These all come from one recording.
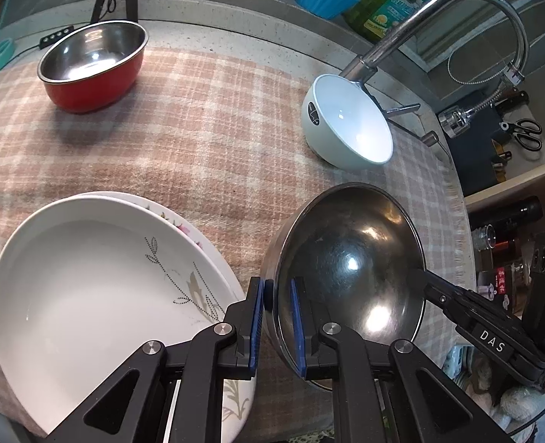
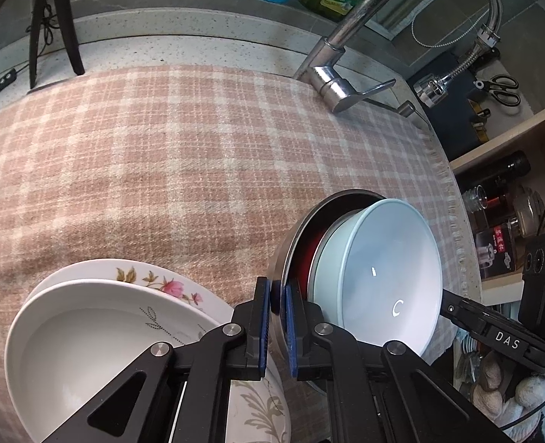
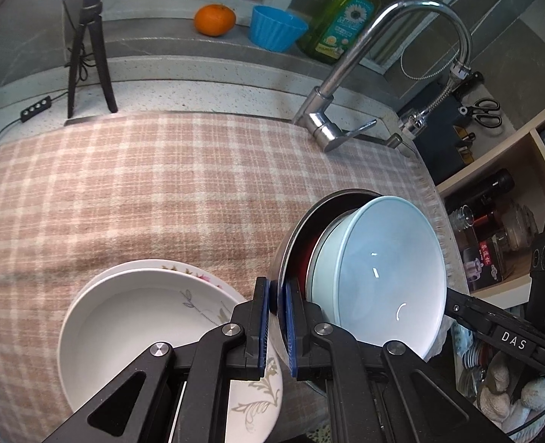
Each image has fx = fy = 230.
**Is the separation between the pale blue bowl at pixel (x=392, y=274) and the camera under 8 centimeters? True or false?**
False

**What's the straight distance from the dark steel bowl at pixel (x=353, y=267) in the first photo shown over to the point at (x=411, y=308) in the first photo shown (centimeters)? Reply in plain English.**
Straight-line distance, the dark steel bowl at pixel (x=353, y=267) in the first photo shown to the point at (x=411, y=308) in the first photo shown: 6.8 centimeters.

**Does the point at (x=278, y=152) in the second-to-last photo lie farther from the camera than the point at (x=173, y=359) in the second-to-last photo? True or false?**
True

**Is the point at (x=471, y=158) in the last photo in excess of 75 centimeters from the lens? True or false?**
False

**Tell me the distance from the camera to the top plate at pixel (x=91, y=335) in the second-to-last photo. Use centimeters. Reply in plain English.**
Looking through the camera, the top plate at pixel (x=91, y=335) in the second-to-last photo is about 9.7 centimeters away.

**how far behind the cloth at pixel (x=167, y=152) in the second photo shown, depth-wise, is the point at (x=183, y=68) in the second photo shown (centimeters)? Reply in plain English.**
The extra depth of the point at (x=183, y=68) in the second photo shown over the cloth at pixel (x=167, y=152) in the second photo shown is 3.0 centimeters.

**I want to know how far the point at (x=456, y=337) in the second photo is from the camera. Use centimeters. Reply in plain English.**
The distance from the camera to the point at (x=456, y=337) in the second photo comes out to 30.6 centimeters.

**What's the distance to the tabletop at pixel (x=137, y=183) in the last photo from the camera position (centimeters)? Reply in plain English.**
The depth at the tabletop at pixel (x=137, y=183) in the last photo is 22.6 centimeters.

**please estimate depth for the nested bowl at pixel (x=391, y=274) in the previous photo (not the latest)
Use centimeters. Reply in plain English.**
The nested bowl at pixel (x=391, y=274) in the previous photo (not the latest) sits 14.5 centimeters from the camera.

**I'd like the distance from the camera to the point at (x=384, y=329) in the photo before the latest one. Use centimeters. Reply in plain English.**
Looking through the camera, the point at (x=384, y=329) in the photo before the latest one is about 13.4 centimeters away.

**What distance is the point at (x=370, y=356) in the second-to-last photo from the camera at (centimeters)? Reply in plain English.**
The point at (x=370, y=356) in the second-to-last photo has a depth from the camera of 6.6 centimeters.

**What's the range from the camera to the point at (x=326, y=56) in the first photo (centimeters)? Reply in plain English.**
The camera sees the point at (x=326, y=56) in the first photo at a depth of 36.1 centimeters.

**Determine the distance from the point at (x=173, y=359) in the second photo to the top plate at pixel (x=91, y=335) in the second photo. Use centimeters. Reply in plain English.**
Going straight from the point at (x=173, y=359) in the second photo to the top plate at pixel (x=91, y=335) in the second photo covers 8.5 centimeters.

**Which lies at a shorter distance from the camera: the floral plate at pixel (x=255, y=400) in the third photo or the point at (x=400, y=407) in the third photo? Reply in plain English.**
Checking the floral plate at pixel (x=255, y=400) in the third photo against the point at (x=400, y=407) in the third photo, the one with less depth is the point at (x=400, y=407) in the third photo.

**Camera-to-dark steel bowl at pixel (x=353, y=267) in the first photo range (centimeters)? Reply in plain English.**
The distance between the lens and the dark steel bowl at pixel (x=353, y=267) in the first photo is 17.3 centimeters.

